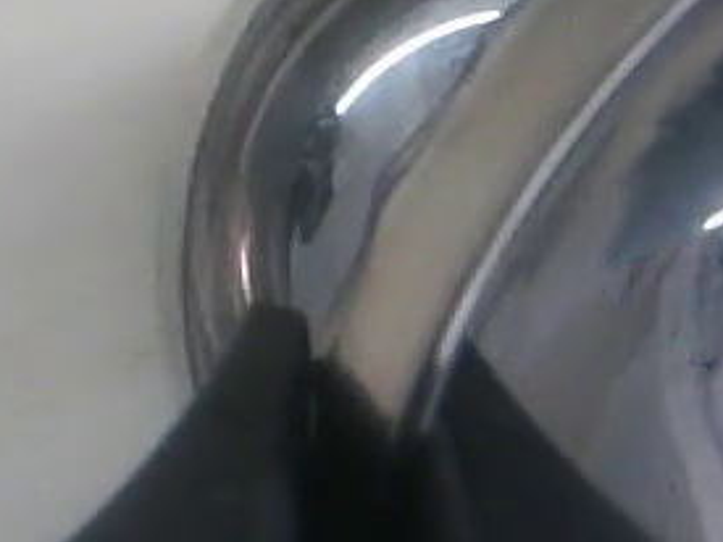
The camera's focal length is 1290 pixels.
Input: Figure out whether the spot at x=243, y=456 or the spot at x=46, y=461 is nearer the camera.
Output: the spot at x=243, y=456
Input: Calculate the distance from the spot at x=143, y=509 to the spot at x=135, y=151.
Output: 17.0 centimeters
Input: Determine the distance from the spot at x=648, y=372 to the spot at x=243, y=456.
Output: 6.8 centimeters
Input: How far away does the spot at x=277, y=482 sit from the point where this was shot?
Output: 9.0 centimeters
Input: From where this photo was taken, how far away is the spot at x=524, y=119?
Output: 10.6 centimeters
Input: Going by depth from the camera, is the spot at x=143, y=509 the nearer one relative to the spot at x=648, y=372? Reply YES or NO.
Output: YES
Input: Could you estimate how far the spot at x=135, y=151 is from the camera?
Output: 24.9 centimeters
